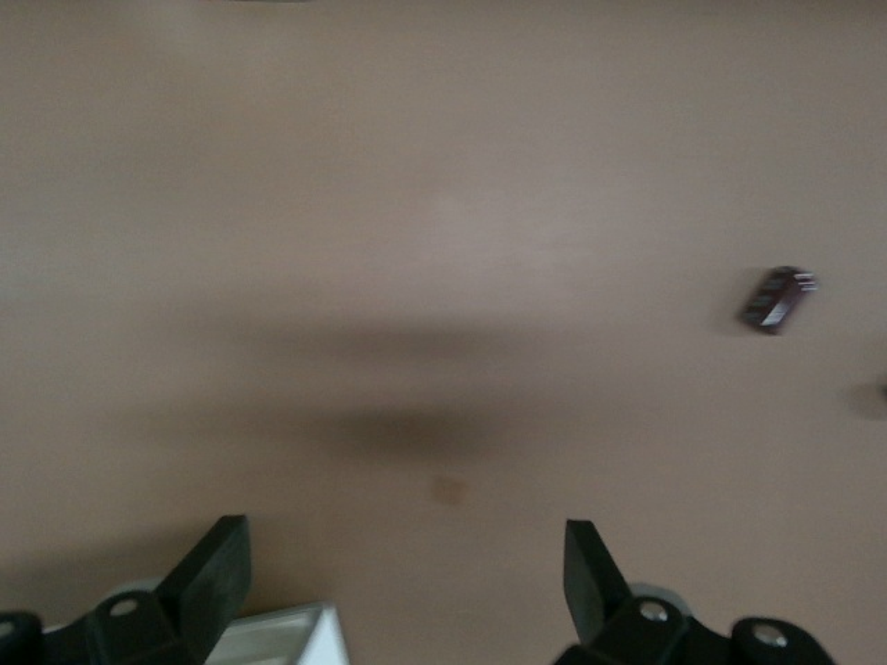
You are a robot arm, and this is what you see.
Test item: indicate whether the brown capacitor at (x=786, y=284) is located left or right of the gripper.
Right
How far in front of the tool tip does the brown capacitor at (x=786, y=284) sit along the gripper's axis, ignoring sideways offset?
26.3 centimeters
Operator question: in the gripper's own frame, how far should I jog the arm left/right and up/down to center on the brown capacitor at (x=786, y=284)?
Right by 28.1 centimeters and up by 6.9 centimeters
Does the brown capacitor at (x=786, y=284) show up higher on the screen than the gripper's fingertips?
Yes
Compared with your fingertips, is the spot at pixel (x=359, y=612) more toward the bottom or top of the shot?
Bottom
